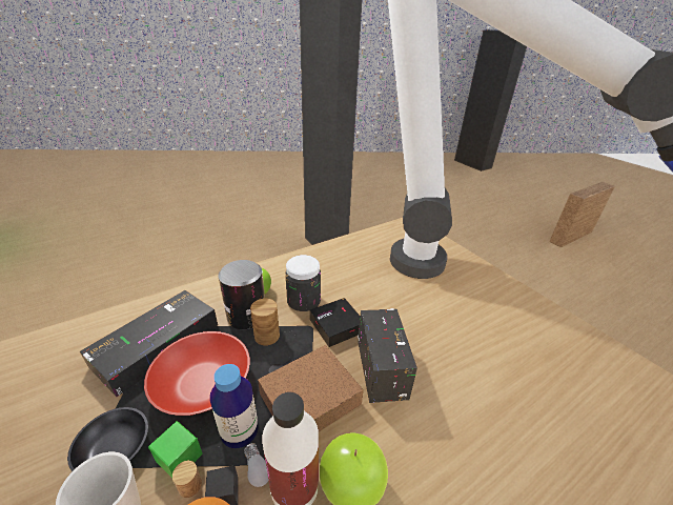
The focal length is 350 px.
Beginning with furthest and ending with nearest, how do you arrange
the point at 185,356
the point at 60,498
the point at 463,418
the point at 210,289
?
the point at 210,289
the point at 185,356
the point at 463,418
the point at 60,498

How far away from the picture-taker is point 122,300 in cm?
175.5

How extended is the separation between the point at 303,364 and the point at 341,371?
0.06 metres

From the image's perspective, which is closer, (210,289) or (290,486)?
(290,486)

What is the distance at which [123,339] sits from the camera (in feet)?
1.86

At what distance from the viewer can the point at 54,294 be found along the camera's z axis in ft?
5.83

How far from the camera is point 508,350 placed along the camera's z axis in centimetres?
62.4

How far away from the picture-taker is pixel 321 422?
18.97 inches

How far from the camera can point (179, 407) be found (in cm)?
50.4

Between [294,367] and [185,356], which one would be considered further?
[185,356]

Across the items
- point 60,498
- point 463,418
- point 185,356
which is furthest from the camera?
point 185,356

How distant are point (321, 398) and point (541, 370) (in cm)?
37.6

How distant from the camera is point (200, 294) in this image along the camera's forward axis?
724 millimetres

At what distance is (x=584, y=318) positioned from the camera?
1.75 m

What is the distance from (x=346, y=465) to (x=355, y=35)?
1.55 m

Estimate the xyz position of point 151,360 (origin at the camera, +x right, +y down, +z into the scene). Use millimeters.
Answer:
(-291, 170, 557)

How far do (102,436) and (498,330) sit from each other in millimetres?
656

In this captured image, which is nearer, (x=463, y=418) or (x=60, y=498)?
(x=60, y=498)

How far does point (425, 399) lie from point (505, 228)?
7.309 ft

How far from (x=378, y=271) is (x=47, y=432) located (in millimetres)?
620

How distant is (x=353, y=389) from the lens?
0.51 metres

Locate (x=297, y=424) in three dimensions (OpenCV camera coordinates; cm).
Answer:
(-3.8, 16.4, 33.6)

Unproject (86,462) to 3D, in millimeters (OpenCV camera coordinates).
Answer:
(-270, 227, 382)
